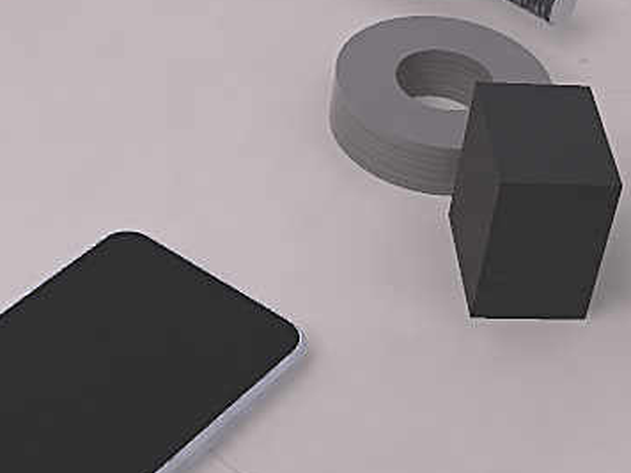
depth to the phone at [18, 447] = 45.5 centimetres
the block at [532, 201] camera range = 49.1 centimetres
the surface at [139, 450] distance from lens = 45.8 centimetres
sensor-to-surface at [178, 422] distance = 46.7 centimetres
